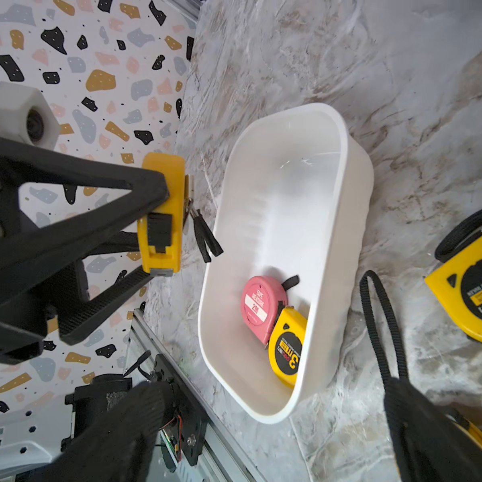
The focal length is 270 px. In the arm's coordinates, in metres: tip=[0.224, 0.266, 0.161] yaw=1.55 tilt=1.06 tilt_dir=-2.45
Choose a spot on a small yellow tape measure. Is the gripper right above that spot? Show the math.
Small yellow tape measure: at (286, 349)
Where the gripper would land: (435, 356)
Gap right in the picture ≈ -0.116 m
Gap up in the picture ≈ -0.003 m
Picture right, in the arm's axes = (cos(yaw), sin(yaw)) = (cos(1.55), sin(1.55)) = (0.021, 1.000)
Picture up, in the arm's axes = (-sin(yaw), cos(yaw)) = (-1.000, 0.021)
Move = gap right × picture right + gap up × picture up = -0.116 × (0.021, 1.000) + (-0.003) × (-1.000, 0.021) = (0.001, -0.116) m
Target = tip + move = (0.224, 0.266) + (0.001, -0.116) = (0.225, 0.150) m
Length of the move = √(0.001² + (-0.116)²) = 0.116 m
Lined up (within 0.02 m)? 0.116 ≥ 0.02, so no
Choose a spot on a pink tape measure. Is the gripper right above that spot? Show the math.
Pink tape measure: at (261, 304)
Where the gripper would land: (435, 356)
Gap right in the picture ≈ -0.158 m
Gap up in the picture ≈ 0.036 m
Picture right, in the arm's axes = (cos(yaw), sin(yaw)) = (cos(1.55), sin(1.55)) = (0.021, 1.000)
Picture up, in the arm's axes = (-sin(yaw), cos(yaw)) = (-1.000, 0.021)
Move = gap right × picture right + gap up × picture up = -0.158 × (0.021, 1.000) + 0.036 × (-1.000, 0.021) = (-0.039, -0.157) m
Target = tip + move = (0.224, 0.266) + (-0.039, -0.157) = (0.185, 0.109) m
Length of the move = √((-0.039)² + (-0.157)²) = 0.162 m
Lined up (within 0.02 m)? 0.162 ≥ 0.02, so no
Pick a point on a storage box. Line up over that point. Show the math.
Storage box: at (282, 199)
Where the gripper would land: (435, 356)
Gap right in the picture ≈ -0.146 m
Gap up in the picture ≈ 0.151 m
Picture right, in the arm's axes = (cos(yaw), sin(yaw)) = (cos(1.55), sin(1.55)) = (0.021, 1.000)
Picture up, in the arm's axes = (-sin(yaw), cos(yaw)) = (-1.000, 0.021)
Move = gap right × picture right + gap up × picture up = -0.146 × (0.021, 1.000) + 0.151 × (-1.000, 0.021) = (-0.154, -0.143) m
Target = tip + move = (0.224, 0.266) + (-0.154, -0.143) = (0.070, 0.123) m
Length of the move = √((-0.154)² + (-0.143)²) = 0.210 m
Lined up before the move (within 0.02 m)? 0.210 ≥ 0.02, so no
